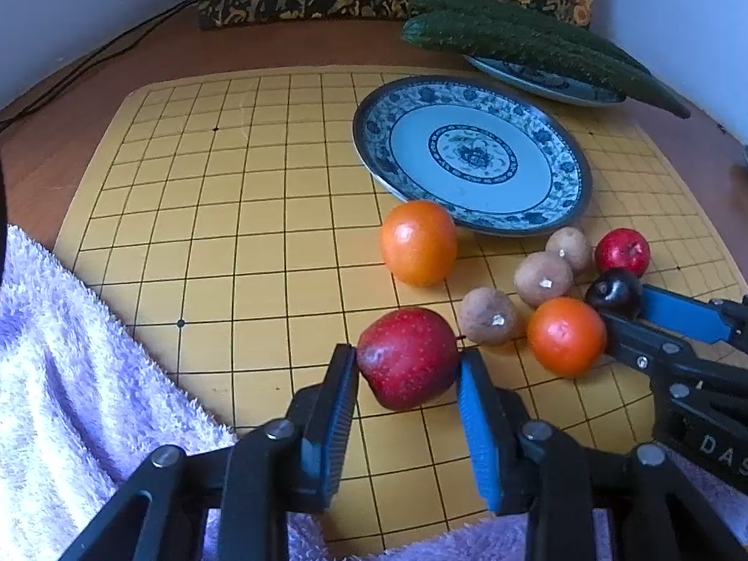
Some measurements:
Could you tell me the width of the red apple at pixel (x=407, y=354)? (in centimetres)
3 cm

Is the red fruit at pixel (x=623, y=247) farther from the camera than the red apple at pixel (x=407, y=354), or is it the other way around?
the red fruit

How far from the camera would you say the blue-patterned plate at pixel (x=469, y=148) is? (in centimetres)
23 cm

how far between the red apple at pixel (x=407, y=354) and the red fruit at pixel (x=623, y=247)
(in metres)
0.13 m

